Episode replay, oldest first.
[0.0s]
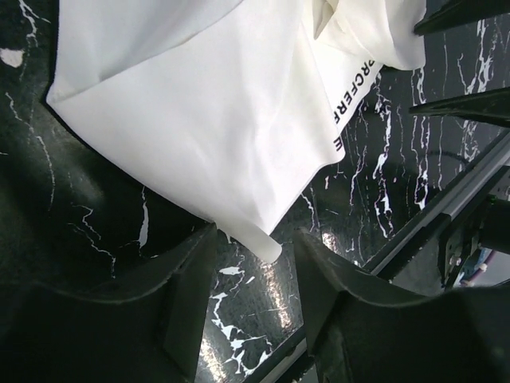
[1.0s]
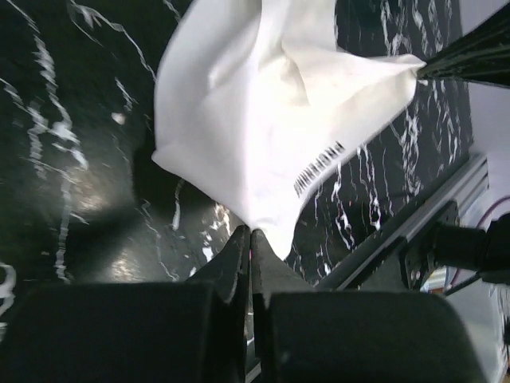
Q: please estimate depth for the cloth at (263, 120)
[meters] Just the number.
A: 0.214
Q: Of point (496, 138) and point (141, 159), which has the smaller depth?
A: point (141, 159)
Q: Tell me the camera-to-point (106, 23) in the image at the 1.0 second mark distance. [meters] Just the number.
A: 0.181
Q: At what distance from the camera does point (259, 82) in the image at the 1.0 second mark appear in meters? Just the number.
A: 0.203
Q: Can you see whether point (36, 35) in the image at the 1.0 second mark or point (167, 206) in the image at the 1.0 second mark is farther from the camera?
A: point (167, 206) in the image at the 1.0 second mark
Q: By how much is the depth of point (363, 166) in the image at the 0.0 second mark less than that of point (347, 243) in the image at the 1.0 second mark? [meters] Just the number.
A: 0.118
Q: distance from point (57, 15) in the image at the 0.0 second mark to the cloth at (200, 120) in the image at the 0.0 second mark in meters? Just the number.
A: 0.056
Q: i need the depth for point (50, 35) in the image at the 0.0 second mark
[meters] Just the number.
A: 0.098
